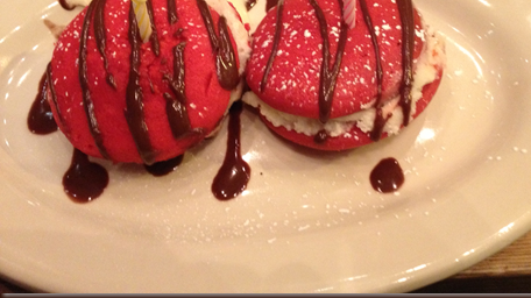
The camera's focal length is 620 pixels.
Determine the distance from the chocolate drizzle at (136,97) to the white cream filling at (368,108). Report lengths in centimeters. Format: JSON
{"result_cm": 10.4}

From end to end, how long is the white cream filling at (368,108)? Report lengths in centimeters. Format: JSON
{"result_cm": 8.4}

